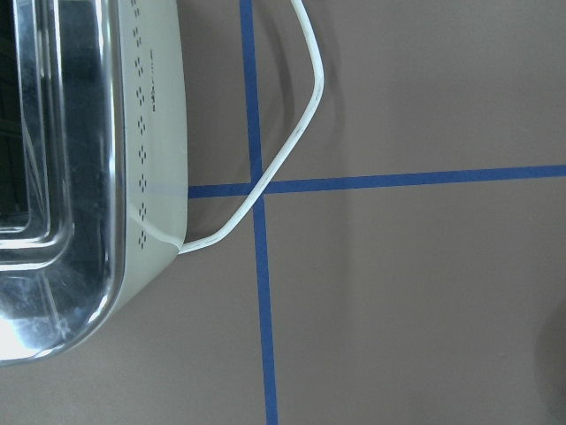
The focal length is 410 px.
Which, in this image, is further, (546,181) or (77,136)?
(546,181)

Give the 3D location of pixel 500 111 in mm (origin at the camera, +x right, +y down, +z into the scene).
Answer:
(185, -87, 347)

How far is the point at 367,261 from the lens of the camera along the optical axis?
35.2cm

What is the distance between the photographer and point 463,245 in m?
0.355

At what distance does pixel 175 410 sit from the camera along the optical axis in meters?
0.353

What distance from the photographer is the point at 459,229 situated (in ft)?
1.161

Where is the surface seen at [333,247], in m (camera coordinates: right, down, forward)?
(0.043, 0.028, 0.350)

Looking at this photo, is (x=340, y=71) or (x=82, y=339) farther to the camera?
(x=340, y=71)

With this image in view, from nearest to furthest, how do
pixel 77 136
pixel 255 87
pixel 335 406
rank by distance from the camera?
1. pixel 77 136
2. pixel 255 87
3. pixel 335 406

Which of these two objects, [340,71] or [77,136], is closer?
[77,136]

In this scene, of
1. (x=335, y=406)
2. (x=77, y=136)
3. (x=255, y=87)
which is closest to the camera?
(x=77, y=136)

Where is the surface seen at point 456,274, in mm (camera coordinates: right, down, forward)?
(151, 53, 357)

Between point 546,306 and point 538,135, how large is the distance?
152 mm

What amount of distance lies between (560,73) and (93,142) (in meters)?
0.373

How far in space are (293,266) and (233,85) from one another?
0.158m

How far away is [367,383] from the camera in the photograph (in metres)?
0.361

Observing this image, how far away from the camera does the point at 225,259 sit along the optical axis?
0.345 meters

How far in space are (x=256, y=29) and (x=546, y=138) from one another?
10.33 inches

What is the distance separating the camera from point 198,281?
0.346 m

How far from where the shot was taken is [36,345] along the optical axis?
170 mm

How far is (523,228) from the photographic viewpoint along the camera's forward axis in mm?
357

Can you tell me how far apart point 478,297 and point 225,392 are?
0.773 feet

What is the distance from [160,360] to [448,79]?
1.114 feet
